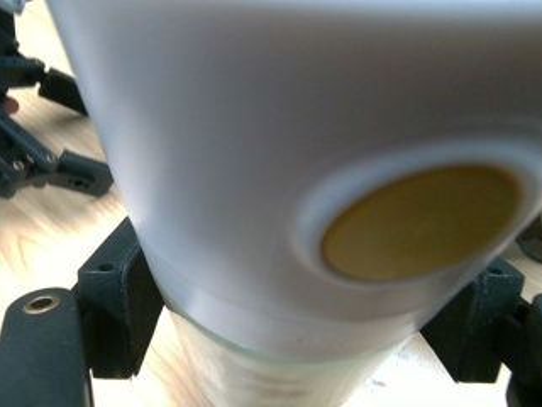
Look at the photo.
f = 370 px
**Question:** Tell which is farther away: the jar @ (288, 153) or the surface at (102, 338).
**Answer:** the surface at (102, 338)

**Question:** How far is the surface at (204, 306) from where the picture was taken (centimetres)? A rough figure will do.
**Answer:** around 6 centimetres

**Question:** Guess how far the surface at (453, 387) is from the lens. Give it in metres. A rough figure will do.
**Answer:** around 0.15 metres

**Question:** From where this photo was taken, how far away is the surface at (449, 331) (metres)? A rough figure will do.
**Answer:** around 0.08 metres

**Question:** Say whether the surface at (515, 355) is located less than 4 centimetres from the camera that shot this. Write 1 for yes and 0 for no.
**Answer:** 0

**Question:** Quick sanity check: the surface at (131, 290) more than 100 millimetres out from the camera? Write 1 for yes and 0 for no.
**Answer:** 0

